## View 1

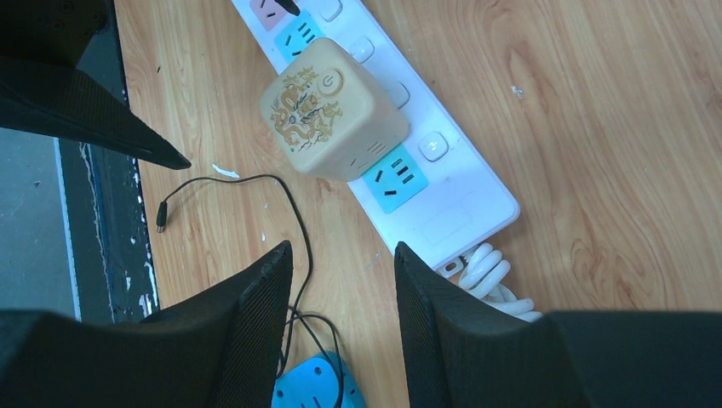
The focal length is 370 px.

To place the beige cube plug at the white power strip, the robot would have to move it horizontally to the right in the image.
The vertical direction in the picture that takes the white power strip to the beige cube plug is up.
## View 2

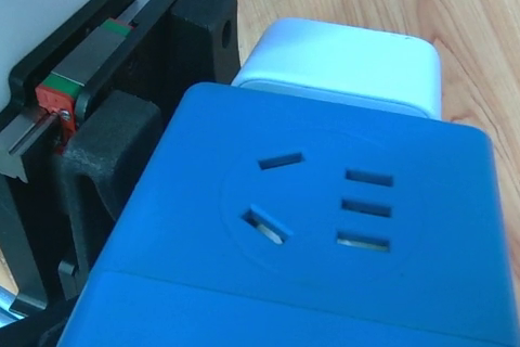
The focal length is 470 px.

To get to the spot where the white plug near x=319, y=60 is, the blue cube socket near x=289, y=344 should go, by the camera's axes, 0.6 centimeters to the right, 5.0 centimeters up and 3.5 centimeters forward.
